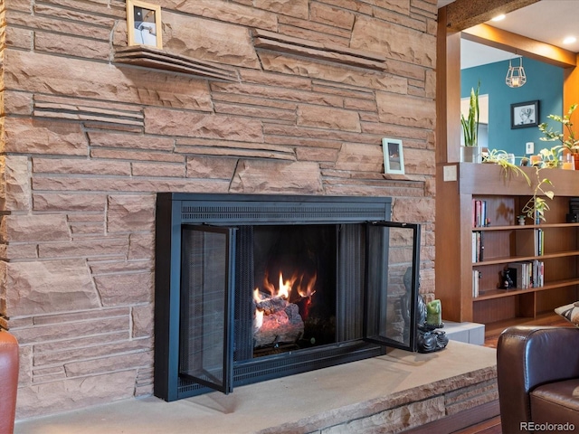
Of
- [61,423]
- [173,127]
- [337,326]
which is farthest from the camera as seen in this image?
[337,326]

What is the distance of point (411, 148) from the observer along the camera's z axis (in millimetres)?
3219

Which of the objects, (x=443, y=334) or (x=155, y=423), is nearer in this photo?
(x=155, y=423)

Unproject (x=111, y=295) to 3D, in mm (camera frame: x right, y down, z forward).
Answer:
(-686, 302, 2178)

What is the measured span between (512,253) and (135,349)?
4.01 metres

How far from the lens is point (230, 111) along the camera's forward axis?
2.48 m

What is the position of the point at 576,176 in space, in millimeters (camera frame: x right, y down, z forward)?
(2738, -384, 5383)

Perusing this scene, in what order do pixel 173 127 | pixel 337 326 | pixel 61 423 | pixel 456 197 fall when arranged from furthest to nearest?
pixel 456 197 > pixel 337 326 > pixel 173 127 > pixel 61 423

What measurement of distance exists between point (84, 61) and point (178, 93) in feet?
1.28

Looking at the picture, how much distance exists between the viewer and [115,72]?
216 cm

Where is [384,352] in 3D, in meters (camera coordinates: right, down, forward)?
(0.51, 0.72, 2.99)

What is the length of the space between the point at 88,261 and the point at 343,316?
133 centimetres

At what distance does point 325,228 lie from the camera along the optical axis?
112 inches

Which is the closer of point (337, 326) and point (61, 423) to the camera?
point (61, 423)

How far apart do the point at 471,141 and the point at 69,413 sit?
3.60 meters

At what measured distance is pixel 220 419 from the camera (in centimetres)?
205

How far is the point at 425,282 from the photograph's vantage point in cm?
332

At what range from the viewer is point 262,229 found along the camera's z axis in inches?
103

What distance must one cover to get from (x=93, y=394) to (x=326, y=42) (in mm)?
1907

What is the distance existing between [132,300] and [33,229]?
0.47 meters

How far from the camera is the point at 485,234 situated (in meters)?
4.98

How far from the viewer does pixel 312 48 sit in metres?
2.72

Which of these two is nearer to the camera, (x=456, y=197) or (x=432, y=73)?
(x=432, y=73)
